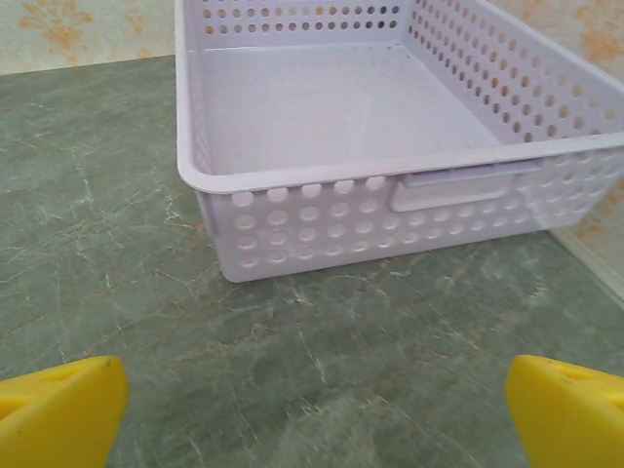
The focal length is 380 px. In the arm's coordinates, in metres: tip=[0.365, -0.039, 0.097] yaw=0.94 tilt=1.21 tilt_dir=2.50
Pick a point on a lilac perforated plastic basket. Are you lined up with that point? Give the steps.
Lilac perforated plastic basket: at (322, 219)
Spot straight below the gripper: (311, 459)
Offset right in the picture ≈ 0.003 m
Offset up in the picture ≈ 0.083 m
Picture right, in the arm's axes = (cos(yaw), sin(yaw)) = (cos(0.94), sin(0.94)) = (0.590, 0.808)
Picture up, in the arm's axes = (-sin(yaw), cos(yaw)) = (-0.808, 0.590)
Move = offset right · picture right + offset up · picture up = 0.003 · (0.590, 0.808) + 0.083 · (-0.808, 0.590) = (-0.065, 0.051) m
Target = tip + move = (0.365, -0.039) + (-0.065, 0.051) = (0.300, 0.012) m
Distance to move = √((-0.065)² + 0.051²) = 0.083 m
Lined up (within 0.02 m)? 0.083 ≥ 0.02, so no
